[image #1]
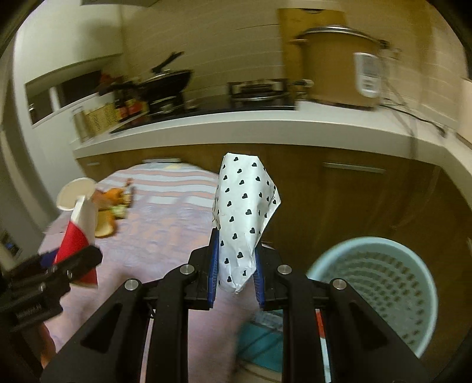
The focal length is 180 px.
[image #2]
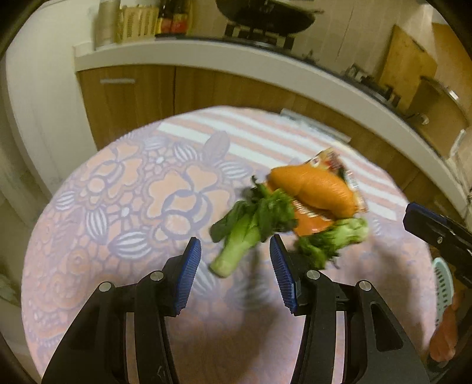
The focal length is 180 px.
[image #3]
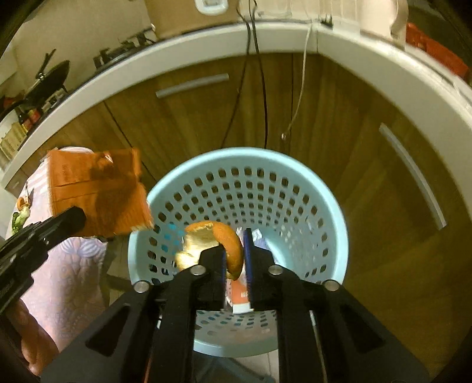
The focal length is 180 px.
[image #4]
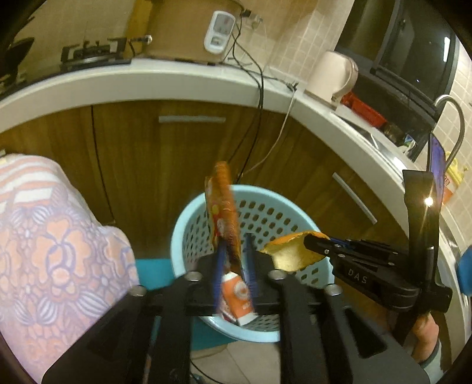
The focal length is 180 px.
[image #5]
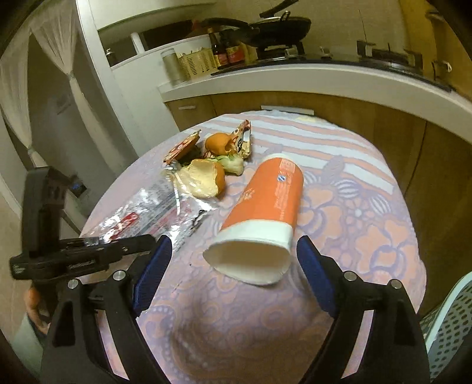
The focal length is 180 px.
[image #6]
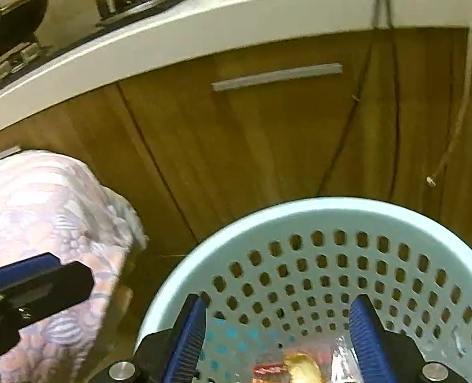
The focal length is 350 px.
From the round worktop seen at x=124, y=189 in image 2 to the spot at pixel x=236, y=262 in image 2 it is 0.122 meters.
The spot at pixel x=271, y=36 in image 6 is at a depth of 0.329 meters.
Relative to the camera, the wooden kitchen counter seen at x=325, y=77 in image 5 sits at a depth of 0.243 meters.
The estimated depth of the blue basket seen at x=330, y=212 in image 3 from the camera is 0.193 meters.
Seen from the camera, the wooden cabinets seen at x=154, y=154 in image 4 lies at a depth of 0.352 meters.
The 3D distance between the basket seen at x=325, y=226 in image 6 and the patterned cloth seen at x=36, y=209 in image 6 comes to 0.304 meters.
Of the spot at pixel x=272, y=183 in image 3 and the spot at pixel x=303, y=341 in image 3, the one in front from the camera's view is the spot at pixel x=303, y=341 in image 3.
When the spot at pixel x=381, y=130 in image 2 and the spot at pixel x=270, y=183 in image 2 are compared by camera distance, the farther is the spot at pixel x=381, y=130 in image 2.
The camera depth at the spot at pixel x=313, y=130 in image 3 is 0.410 meters.
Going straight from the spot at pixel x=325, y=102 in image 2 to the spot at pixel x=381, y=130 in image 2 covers 0.124 meters.
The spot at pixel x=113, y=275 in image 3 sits 0.232 meters from the camera.
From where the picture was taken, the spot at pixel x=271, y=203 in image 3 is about 0.326 meters away.
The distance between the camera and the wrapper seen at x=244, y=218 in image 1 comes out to 0.104 meters.
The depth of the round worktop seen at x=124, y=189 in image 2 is 0.149 meters.
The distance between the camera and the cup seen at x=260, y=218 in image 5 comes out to 0.120 meters.
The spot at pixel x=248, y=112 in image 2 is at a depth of 0.271 meters.
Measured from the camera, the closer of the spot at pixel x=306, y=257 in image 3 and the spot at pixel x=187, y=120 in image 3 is the spot at pixel x=306, y=257 in image 3.
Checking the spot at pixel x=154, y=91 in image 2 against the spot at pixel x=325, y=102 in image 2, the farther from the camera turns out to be the spot at pixel x=154, y=91 in image 2.
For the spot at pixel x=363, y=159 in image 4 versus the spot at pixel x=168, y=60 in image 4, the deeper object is the spot at pixel x=168, y=60 in image 4.
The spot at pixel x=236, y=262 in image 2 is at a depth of 0.124 meters.
